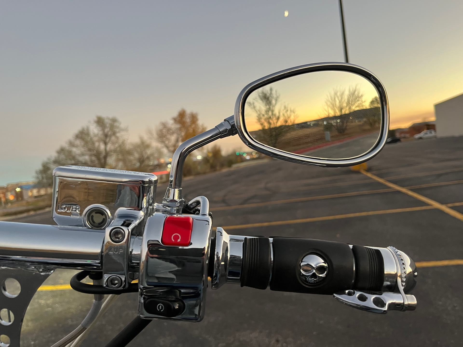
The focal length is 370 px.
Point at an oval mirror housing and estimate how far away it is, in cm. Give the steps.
Position in the image: (315, 114)
Edge pixels: (234, 114), (387, 114)
Size in pixels = 387 - 234 = 153 px
Real size ≈ 12.8 cm
Depth = focal length × real size / size in pixels = 370 × 12.8 / 153 = 31.0 cm
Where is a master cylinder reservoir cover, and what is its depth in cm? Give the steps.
Position in the image: (100, 195)
Edge pixels: (53, 198), (155, 191)
Size in pixels = √((155 - 53)² + (198 - 191)²) = 102 px
Real size ≈ 8.2 cm
Depth = focal length × real size / size in pixels = 370 × 8.2 / 102 = 29.7 cm
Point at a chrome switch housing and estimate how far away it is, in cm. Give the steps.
Position in the image: (174, 271)
Edge pixels: (168, 318), (182, 214)
Size in pixels = √((182 - 168)² + (318 - 214)²) = 105 px
Real size ≈ 6.5 cm
Depth = focal length × real size / size in pixels = 370 × 6.5 / 105 = 22.9 cm
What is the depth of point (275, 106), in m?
0.32
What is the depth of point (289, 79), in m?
0.32
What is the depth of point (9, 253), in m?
0.25
